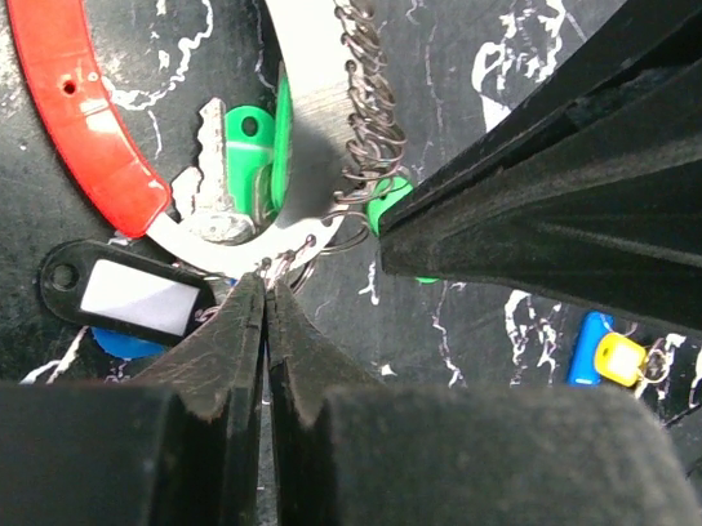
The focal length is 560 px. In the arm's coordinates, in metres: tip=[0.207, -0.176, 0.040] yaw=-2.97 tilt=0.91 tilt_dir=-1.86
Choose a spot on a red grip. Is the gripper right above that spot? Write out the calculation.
Red grip: at (124, 187)
Where the gripper would land: (223, 273)
Offset right in the image ≈ -0.033 m
Offset up in the image ≈ 0.027 m
Image right, in the arm's axes = (cos(yaw), sin(yaw)) = (cos(-2.97), sin(-2.97)) = (-0.985, -0.171)
Image up, in the arm's axes = (-sin(yaw), cos(yaw)) = (0.171, -0.985)
Move = offset right × image right + offset up × image up = -0.033 × (-0.985, -0.171) + 0.027 × (0.171, -0.985) = (0.037, -0.021) m
Target = tip + move = (0.207, -0.176) + (0.037, -0.021) = (0.244, -0.197) m
Length of the move = √(0.037² + (-0.021)²) = 0.043 m
Lined up (within 0.02 m)? 0.043 ≥ 0.02, so no
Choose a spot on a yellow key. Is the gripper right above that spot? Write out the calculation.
Yellow key: at (618, 355)
Where the gripper would land: (223, 273)
Offset right in the image ≈ 0.214 m
Offset up in the image ≈ -0.060 m
Image right, in the arm's axes = (cos(yaw), sin(yaw)) = (cos(-2.97), sin(-2.97)) = (-0.985, -0.171)
Image up, in the arm's axes = (-sin(yaw), cos(yaw)) = (0.171, -0.985)
Move = offset right × image right + offset up × image up = 0.214 × (-0.985, -0.171) + (-0.060) × (0.171, -0.985) = (-0.221, 0.023) m
Target = tip + move = (0.207, -0.176) + (-0.221, 0.023) = (-0.014, -0.153) m
Length of the move = √((-0.221)² + 0.023²) = 0.222 m
Lined up (within 0.02 m)? 0.222 ≥ 0.02, so no
